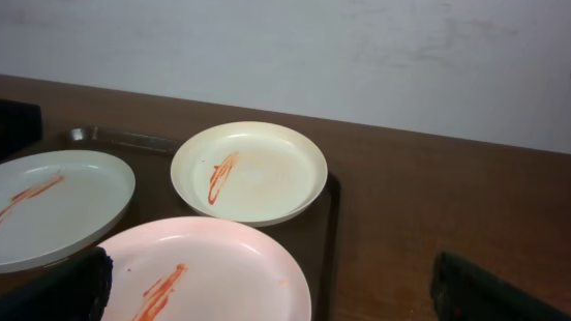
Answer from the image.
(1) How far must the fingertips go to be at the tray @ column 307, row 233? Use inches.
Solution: 10.7 in
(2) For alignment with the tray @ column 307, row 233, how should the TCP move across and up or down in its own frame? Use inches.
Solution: right 1.6 in, down 6.5 in
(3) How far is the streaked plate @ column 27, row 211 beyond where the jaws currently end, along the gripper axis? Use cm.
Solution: 21.8 cm
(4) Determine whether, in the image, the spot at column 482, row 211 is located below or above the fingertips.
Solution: above
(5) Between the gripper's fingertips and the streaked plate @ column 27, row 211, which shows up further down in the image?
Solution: the gripper's fingertips
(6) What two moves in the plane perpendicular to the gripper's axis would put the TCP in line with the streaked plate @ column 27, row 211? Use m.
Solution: left 0.259 m, down 0.143 m
